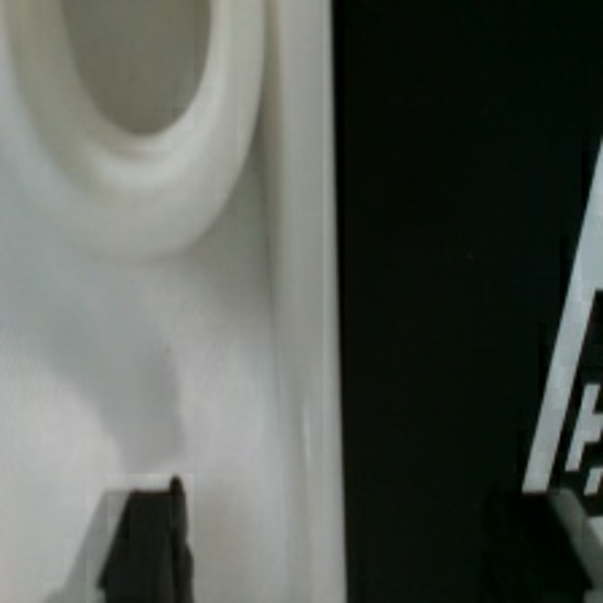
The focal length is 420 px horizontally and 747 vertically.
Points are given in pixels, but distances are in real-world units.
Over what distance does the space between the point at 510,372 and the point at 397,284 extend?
44 mm

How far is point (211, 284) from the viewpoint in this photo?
0.09 m

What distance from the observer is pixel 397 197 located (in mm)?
103

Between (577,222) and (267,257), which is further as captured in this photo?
(577,222)

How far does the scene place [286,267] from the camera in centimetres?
9.2

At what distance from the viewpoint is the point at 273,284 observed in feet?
0.32

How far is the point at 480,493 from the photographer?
136mm

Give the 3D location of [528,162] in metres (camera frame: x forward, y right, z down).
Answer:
(0.112, 0.059, -0.020)

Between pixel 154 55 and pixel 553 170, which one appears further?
pixel 553 170

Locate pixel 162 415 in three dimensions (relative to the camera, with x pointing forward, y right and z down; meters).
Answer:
(0.097, -0.033, 0.015)

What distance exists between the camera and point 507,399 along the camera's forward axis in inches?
5.11

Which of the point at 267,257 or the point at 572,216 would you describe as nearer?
the point at 267,257

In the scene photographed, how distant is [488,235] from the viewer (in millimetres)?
114

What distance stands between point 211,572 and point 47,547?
3.7cm

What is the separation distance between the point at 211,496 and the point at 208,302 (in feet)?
0.09

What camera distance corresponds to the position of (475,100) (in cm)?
10.4

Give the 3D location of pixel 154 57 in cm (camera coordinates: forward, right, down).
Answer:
(8.1, -2.9, -2.6)

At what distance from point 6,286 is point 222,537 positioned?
0.186 feet

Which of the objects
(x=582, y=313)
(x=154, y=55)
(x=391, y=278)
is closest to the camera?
(x=154, y=55)

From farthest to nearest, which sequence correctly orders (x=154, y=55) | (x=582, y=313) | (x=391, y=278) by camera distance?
(x=582, y=313), (x=391, y=278), (x=154, y=55)

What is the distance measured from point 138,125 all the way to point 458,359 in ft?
0.29

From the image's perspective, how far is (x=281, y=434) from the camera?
103 mm

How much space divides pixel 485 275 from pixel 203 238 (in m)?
0.08
